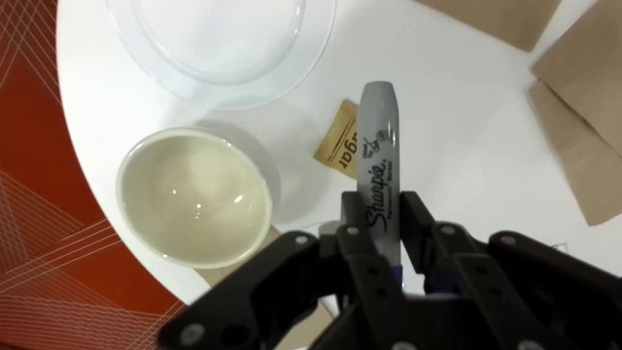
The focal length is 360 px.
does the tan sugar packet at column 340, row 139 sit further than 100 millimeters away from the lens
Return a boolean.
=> True
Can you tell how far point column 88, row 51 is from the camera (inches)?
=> Approx. 12.0 inches.
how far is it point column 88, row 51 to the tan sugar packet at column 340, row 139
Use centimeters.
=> Approx. 23.0 centimeters.
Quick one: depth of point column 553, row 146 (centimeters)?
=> Approx. 32.8 centimeters.
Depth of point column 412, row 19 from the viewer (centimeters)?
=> Approx. 28.7 centimeters.
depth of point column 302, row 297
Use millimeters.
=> Approx. 121 millimeters.
